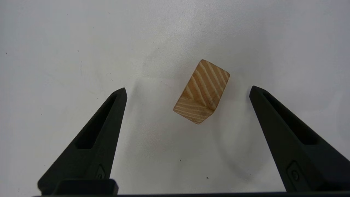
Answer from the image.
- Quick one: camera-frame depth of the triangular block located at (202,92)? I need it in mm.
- 120 mm
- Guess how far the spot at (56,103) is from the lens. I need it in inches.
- 6.5 in
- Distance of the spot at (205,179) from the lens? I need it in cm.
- 16.2 cm
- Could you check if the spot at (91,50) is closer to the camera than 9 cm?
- no
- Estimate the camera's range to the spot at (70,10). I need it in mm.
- 137 mm
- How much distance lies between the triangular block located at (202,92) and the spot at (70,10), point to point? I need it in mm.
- 121 mm
